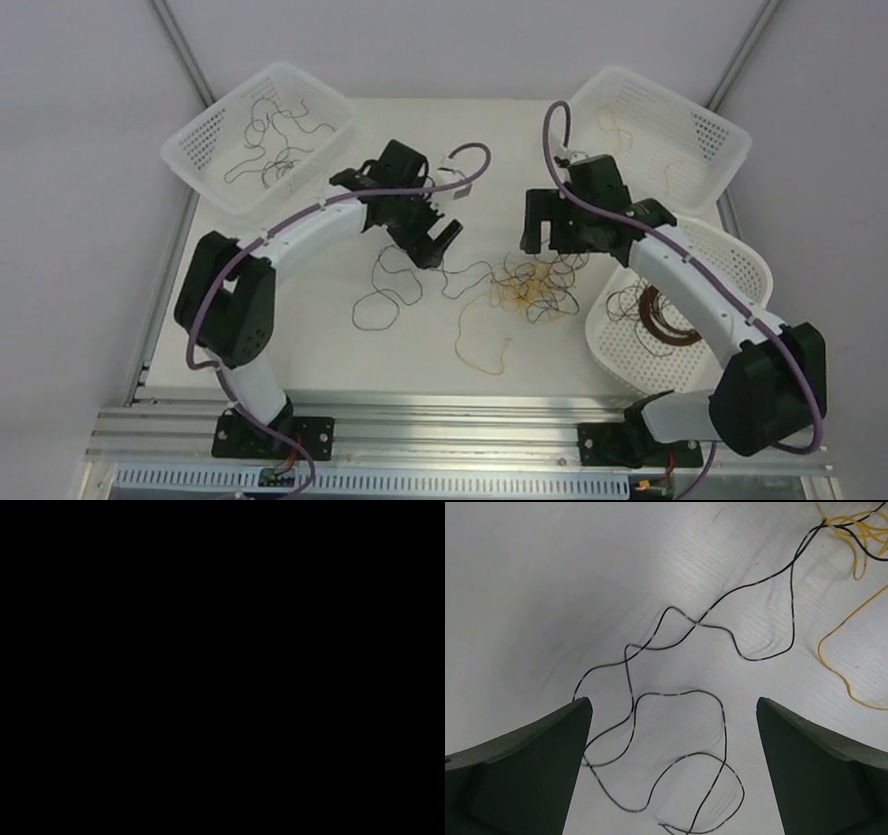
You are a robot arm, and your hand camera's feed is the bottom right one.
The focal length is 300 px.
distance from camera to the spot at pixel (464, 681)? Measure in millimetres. Approx. 228 millimetres.
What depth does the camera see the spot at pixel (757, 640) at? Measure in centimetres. Approx. 22.4 centimetres.
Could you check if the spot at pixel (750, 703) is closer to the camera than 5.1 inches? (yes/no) No.
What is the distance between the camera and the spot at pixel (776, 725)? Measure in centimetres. Approx. 12.1 centimetres.
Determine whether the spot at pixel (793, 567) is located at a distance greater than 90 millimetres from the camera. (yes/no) Yes.
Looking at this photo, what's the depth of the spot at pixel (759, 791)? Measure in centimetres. Approx. 27.1 centimetres.
